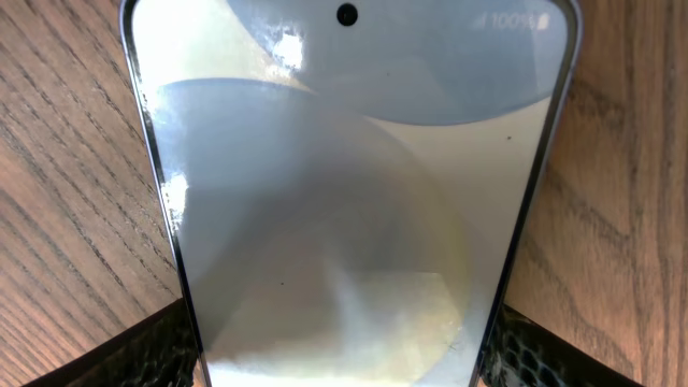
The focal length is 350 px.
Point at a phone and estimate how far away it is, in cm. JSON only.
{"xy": [349, 118], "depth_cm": 6.4}
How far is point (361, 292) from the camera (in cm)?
8.1
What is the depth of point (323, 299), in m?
0.082
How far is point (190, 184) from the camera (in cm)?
7.1
